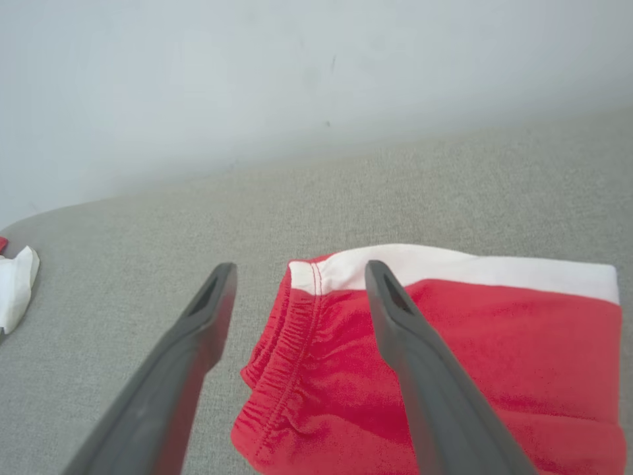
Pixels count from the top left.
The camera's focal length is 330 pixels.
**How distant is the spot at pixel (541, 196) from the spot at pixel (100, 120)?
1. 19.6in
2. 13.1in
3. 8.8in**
1

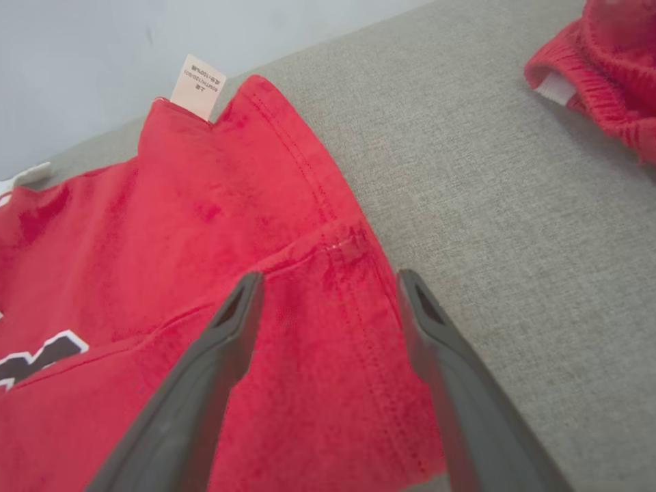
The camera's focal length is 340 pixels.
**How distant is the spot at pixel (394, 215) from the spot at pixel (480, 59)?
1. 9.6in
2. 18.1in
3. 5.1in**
3

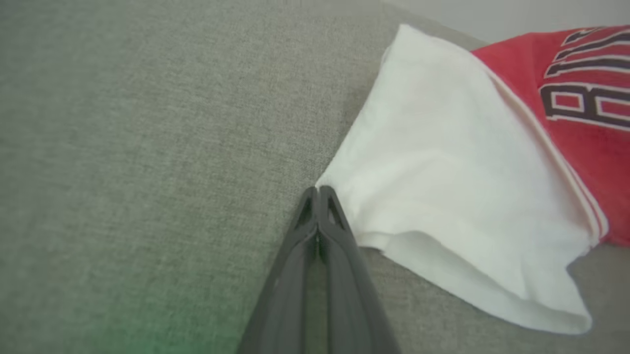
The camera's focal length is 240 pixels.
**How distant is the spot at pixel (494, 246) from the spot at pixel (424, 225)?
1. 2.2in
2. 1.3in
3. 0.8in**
2

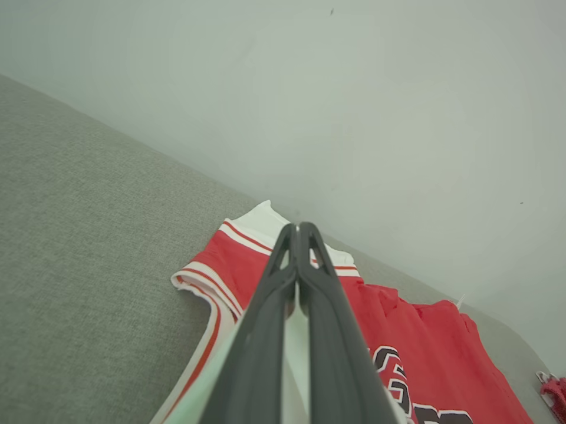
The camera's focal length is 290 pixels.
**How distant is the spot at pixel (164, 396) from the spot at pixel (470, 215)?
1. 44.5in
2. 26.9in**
2

